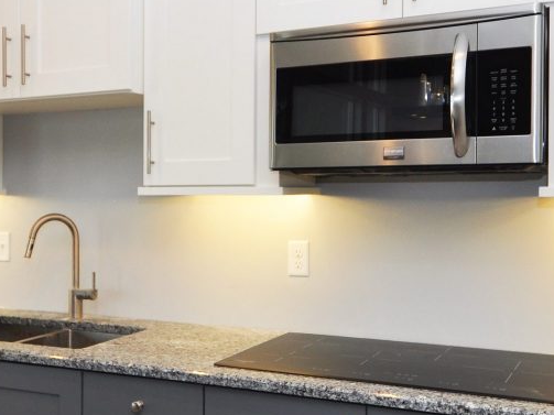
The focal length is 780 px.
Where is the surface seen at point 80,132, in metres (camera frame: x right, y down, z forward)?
(-0.74, -0.29, 2.94)

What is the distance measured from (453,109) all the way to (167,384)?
3.40 feet

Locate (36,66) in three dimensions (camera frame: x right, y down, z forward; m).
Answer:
(-0.80, -0.47, 2.57)

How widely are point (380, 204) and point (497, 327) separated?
0.50 meters

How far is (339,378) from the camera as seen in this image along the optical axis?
1.94 m

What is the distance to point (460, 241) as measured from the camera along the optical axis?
2.32m

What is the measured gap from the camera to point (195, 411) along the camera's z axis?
2.06 metres

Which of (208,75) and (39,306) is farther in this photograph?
(39,306)

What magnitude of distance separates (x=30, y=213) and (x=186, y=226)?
0.73 m

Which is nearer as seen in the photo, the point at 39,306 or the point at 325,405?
the point at 325,405

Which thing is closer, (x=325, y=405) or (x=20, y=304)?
(x=325, y=405)

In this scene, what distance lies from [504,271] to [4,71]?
1747 mm

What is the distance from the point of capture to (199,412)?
2.06 m

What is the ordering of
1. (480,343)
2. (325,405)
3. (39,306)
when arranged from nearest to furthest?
(325,405), (480,343), (39,306)

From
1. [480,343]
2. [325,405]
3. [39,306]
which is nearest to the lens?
[325,405]

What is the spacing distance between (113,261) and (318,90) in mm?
1151

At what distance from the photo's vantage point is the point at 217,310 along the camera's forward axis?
2704mm

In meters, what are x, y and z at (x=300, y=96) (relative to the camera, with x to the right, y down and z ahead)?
(0.07, -0.32, 2.19)

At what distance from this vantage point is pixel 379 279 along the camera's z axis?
244cm

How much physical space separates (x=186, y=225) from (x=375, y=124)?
0.92 metres

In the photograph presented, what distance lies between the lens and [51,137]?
9.86 feet

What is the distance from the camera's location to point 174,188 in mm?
2401

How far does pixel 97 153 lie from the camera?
2.91m
